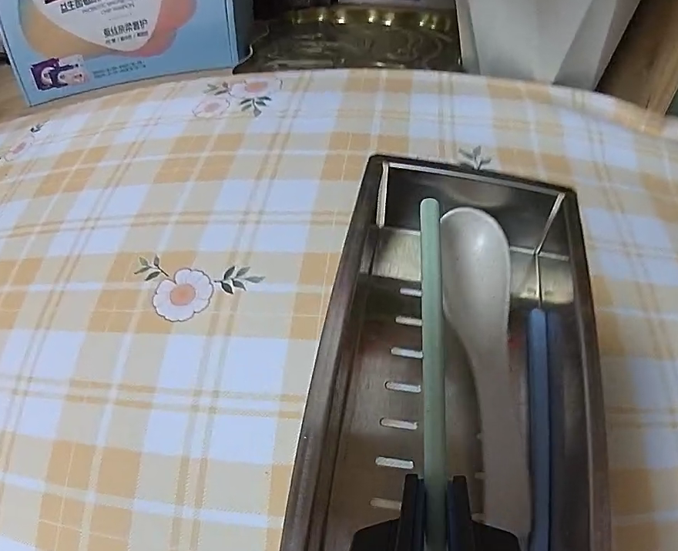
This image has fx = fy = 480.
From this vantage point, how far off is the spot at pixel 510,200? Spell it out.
Twenty-one centimetres

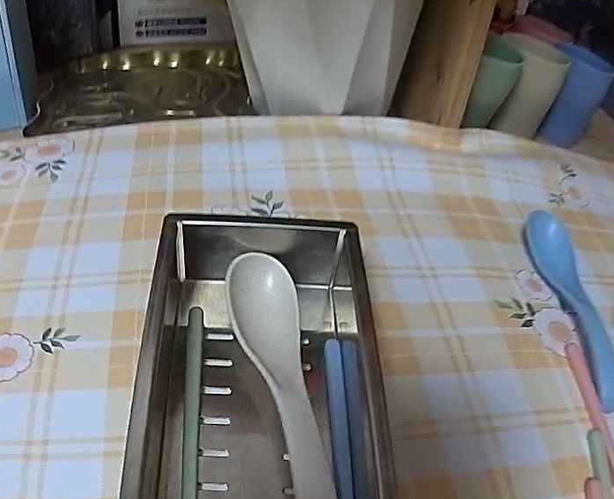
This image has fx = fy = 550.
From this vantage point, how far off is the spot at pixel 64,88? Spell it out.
Fifty centimetres

